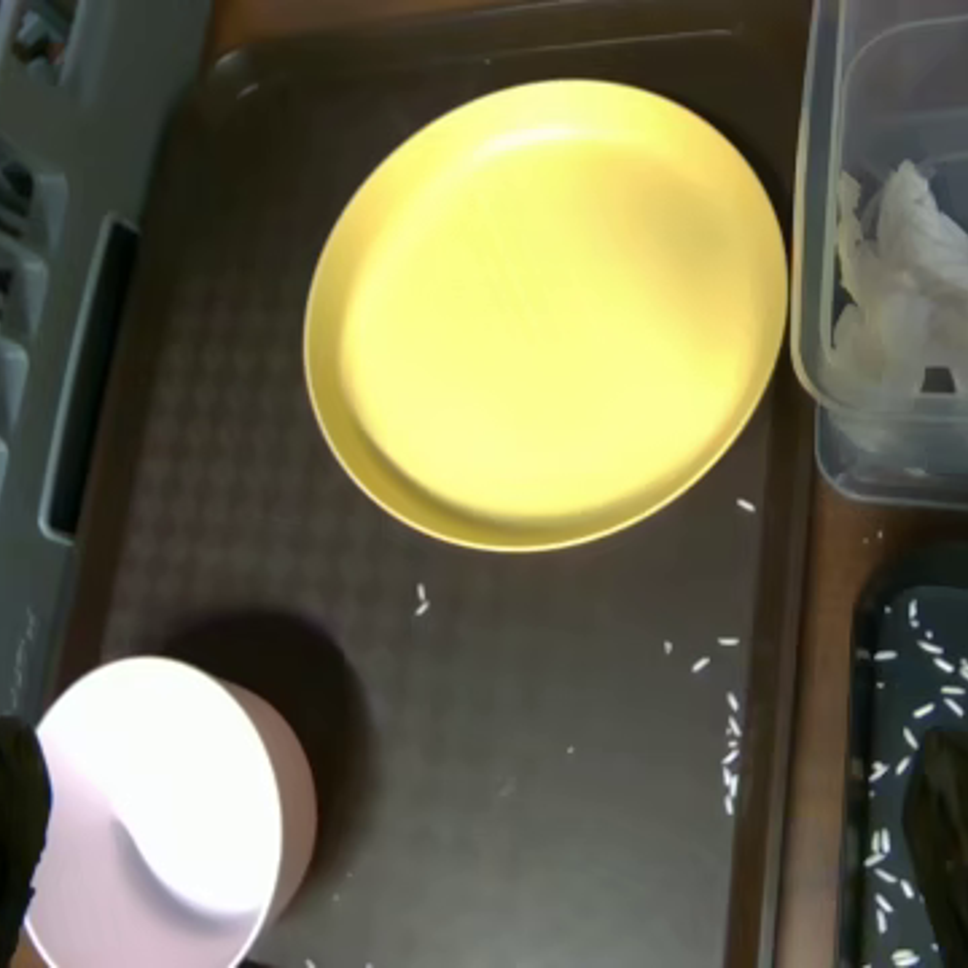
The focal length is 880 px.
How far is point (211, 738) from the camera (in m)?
0.34
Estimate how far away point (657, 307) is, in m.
0.33
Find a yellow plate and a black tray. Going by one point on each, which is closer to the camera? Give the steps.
Yellow plate: at (547, 305), depth ≈ 34.2 cm
Black tray: at (937, 579), depth ≈ 27.7 cm
Depths: 27.7 < 34.2
Closer: black tray
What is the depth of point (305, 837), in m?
0.32
